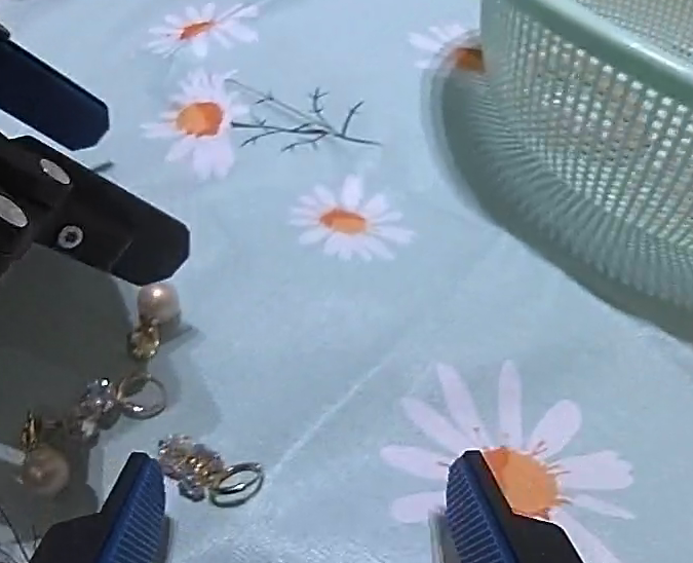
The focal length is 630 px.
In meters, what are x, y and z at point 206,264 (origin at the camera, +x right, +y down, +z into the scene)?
(-0.041, -0.005, 0.185)

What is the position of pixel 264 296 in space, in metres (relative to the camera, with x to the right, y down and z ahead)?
(-0.023, 0.004, 0.179)

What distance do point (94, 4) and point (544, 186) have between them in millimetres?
255

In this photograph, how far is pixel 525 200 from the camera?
220 mm

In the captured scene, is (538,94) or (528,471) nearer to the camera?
(528,471)

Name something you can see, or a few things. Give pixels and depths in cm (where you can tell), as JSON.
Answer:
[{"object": "crystal ring", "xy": [213, 472]}, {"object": "pearl earrings", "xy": [94, 405], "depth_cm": 15.0}, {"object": "daisy-print cloth", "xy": [402, 346], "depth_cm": 17.0}, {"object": "mint colander basket", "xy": [688, 108], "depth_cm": 14.4}]

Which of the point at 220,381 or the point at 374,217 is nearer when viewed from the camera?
the point at 220,381

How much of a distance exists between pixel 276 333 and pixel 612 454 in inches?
3.80

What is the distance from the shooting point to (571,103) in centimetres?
18.4

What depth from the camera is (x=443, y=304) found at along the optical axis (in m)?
0.182

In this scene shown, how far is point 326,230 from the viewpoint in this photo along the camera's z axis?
0.653 feet

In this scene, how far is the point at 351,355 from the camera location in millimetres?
167

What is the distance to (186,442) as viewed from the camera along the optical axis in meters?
0.146

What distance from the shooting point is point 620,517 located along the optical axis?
13.9 centimetres

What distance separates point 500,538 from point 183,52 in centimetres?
24.4

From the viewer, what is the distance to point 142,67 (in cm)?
25.6

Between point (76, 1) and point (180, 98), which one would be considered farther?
point (76, 1)

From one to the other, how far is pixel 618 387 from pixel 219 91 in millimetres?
185
